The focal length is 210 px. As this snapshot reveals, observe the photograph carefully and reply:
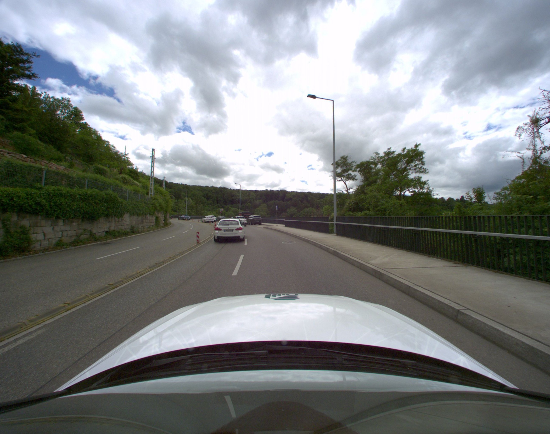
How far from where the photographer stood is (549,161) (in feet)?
18.5

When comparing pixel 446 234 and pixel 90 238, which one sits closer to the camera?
pixel 446 234

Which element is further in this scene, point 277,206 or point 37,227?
point 277,206

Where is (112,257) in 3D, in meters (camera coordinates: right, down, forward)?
(-6.86, 1.71, 8.48)

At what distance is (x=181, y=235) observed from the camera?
17.3 meters

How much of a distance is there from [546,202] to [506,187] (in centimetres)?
122

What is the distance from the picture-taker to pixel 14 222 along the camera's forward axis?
331 inches

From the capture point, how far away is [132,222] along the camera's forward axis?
57.1 feet

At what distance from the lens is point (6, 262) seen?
7.71 metres

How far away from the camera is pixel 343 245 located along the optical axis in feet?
30.9

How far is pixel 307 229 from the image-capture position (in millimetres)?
20520

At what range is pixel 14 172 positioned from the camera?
350 inches

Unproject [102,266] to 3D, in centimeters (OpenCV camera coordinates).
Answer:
(-596, 168, 696)

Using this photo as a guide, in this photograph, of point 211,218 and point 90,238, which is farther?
point 211,218

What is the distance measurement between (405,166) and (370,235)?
9377 mm

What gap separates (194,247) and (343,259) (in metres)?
7.38

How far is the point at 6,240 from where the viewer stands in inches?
319

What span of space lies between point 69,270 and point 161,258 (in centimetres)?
250

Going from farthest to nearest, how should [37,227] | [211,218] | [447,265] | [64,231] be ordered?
[211,218] → [64,231] → [37,227] → [447,265]

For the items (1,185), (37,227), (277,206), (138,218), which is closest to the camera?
(1,185)

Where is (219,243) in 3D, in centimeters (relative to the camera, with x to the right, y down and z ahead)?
(-350, 161, 1225)

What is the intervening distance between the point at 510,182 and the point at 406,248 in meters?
4.04

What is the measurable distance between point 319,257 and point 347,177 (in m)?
19.5
